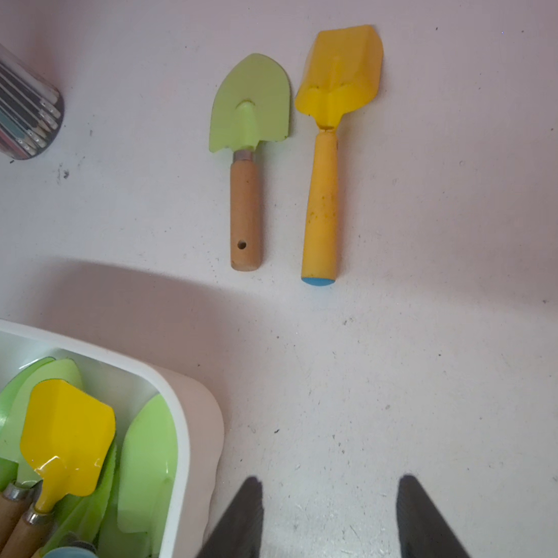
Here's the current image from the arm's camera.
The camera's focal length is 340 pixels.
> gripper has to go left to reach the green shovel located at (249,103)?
yes
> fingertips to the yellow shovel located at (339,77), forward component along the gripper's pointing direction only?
roughly 0.232 metres
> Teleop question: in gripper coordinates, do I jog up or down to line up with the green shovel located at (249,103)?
up
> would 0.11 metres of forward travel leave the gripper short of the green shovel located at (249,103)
yes
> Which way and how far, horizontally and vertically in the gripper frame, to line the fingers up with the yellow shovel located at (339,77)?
0.006 metres to the right, 0.114 metres up
